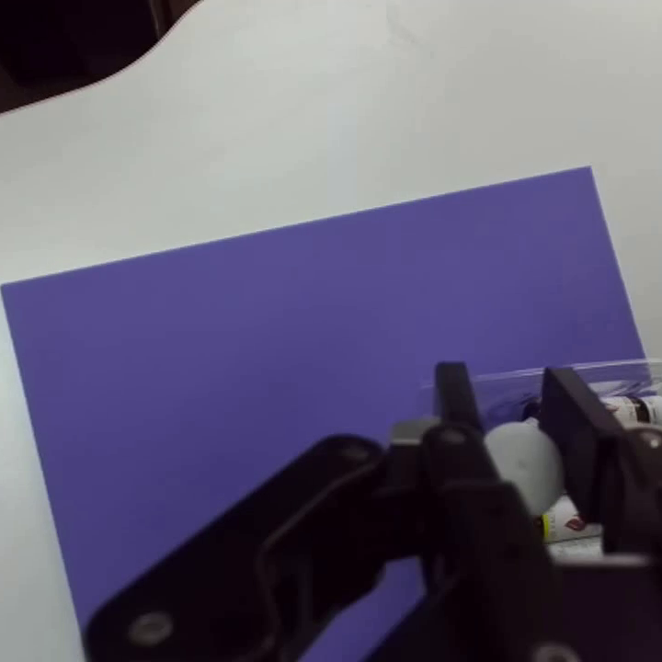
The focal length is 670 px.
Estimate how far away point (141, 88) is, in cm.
35.0
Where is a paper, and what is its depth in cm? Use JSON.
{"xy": [258, 349], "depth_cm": 35.3}
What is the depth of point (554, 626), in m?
0.073
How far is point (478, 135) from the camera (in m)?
0.389
